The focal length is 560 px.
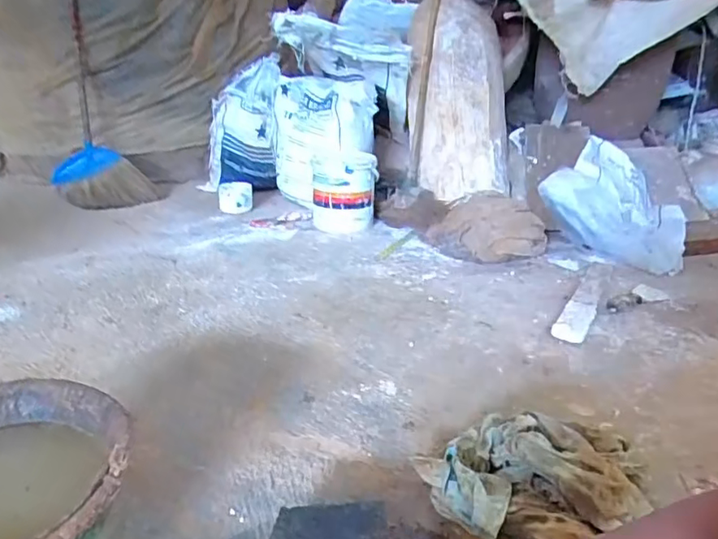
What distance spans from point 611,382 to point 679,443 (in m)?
0.139

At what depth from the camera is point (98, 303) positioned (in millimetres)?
1081

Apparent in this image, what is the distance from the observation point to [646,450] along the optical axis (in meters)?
0.753

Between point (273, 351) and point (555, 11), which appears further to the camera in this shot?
point (555, 11)

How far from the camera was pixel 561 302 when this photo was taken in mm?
1138

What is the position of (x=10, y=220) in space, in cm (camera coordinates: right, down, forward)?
(-94.8, -13.4, 152.0)

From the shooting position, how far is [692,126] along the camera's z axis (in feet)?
5.711

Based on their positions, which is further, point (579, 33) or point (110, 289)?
point (579, 33)

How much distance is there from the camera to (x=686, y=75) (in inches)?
77.80

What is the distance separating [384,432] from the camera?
0.781 meters

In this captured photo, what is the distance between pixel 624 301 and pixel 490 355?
36.5cm

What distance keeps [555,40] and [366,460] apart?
139.5cm

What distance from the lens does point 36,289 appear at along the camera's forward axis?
3.724ft

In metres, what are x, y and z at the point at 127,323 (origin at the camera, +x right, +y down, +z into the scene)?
(-0.419, 0.098, 1.014)

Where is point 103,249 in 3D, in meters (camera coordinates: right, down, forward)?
(-0.634, -0.049, 1.388)

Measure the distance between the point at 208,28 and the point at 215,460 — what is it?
174.7 centimetres

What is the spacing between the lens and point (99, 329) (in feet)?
3.266

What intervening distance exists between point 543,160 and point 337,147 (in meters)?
0.563

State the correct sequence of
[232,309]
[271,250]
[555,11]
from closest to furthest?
[232,309], [271,250], [555,11]

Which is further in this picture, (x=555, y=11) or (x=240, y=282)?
(x=555, y=11)

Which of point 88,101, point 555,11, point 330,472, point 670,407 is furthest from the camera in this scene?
point 88,101

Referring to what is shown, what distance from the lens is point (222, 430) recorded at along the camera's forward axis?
0.775m

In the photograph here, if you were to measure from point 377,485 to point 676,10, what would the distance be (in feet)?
4.310
